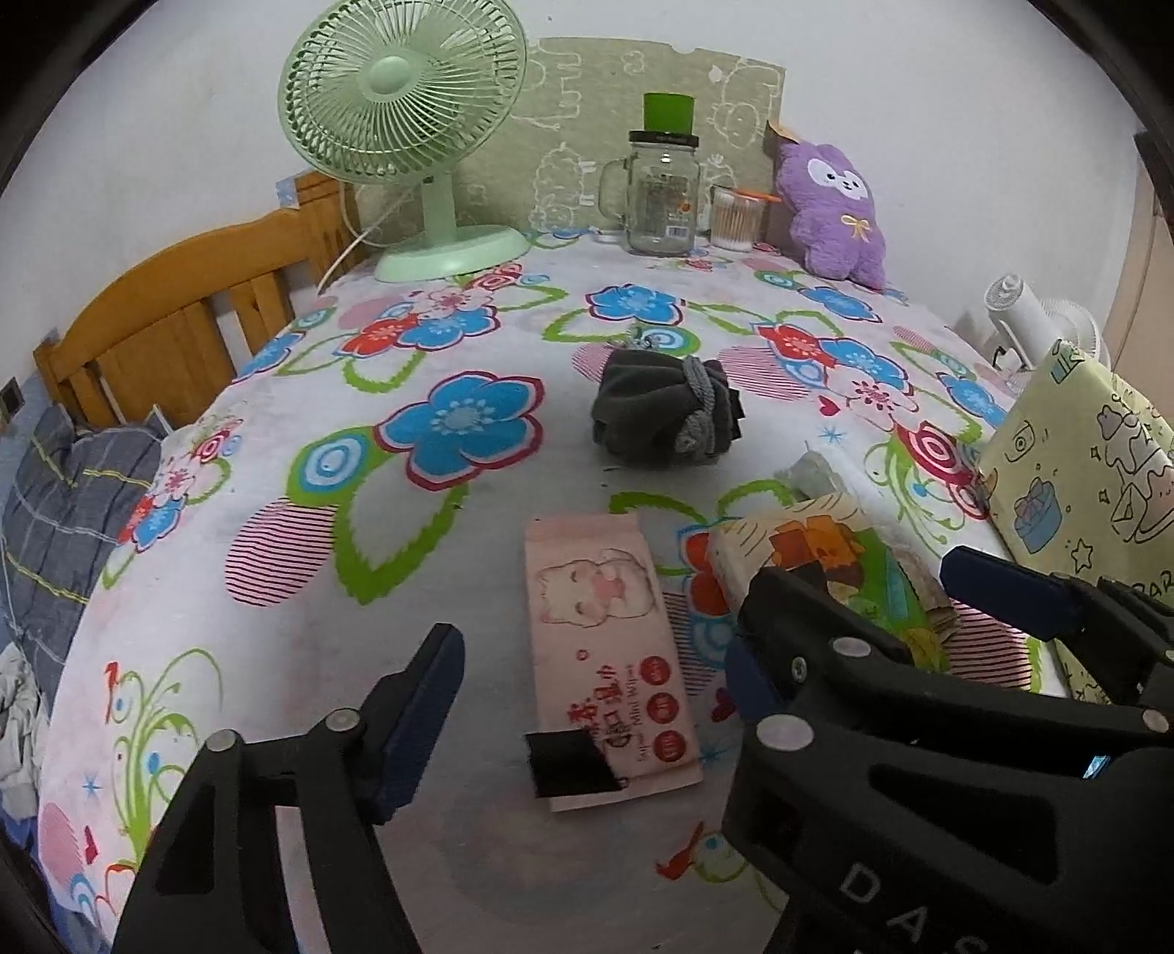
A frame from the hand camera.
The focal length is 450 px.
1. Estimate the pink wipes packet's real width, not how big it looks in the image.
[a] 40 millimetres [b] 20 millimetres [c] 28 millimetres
a
